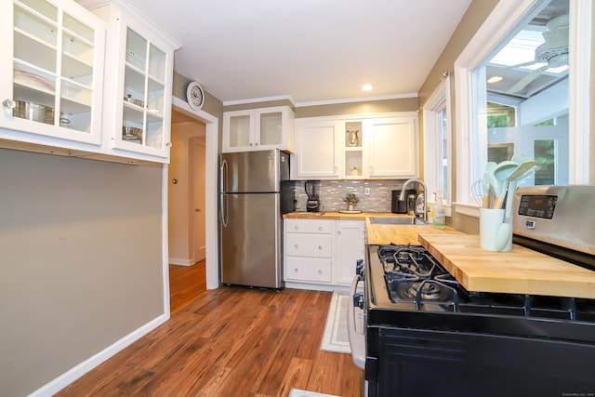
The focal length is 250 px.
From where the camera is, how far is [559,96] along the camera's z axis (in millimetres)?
933

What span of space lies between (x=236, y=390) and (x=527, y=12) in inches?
95.2

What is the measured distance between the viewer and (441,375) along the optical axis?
0.59m

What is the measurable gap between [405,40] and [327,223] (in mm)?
1902

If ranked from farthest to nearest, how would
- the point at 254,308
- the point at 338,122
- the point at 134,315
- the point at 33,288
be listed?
the point at 338,122 → the point at 254,308 → the point at 134,315 → the point at 33,288

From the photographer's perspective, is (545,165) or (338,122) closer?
(545,165)

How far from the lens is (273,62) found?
229 cm

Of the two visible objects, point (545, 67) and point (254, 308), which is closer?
point (545, 67)

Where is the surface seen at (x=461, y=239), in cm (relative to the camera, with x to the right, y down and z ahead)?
(63, 16, 95)

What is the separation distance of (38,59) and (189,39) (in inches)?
39.6

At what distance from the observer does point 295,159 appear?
3.34 meters

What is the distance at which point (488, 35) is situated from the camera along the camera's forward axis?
1.32 meters

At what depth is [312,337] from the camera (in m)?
2.02

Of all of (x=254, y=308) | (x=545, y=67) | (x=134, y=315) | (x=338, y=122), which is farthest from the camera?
(x=338, y=122)

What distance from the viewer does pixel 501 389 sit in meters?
0.56

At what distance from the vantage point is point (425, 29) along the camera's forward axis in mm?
1821

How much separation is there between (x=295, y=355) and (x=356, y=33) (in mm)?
2428

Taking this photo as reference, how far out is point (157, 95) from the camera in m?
1.86

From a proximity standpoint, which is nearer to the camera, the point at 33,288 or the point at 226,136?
the point at 33,288

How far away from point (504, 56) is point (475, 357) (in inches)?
60.1

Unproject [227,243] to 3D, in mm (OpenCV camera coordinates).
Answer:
(-876, 557, 3094)

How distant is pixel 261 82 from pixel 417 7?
5.28 feet

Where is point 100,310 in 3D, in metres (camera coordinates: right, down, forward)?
(-1.39, 0.80, 1.75)
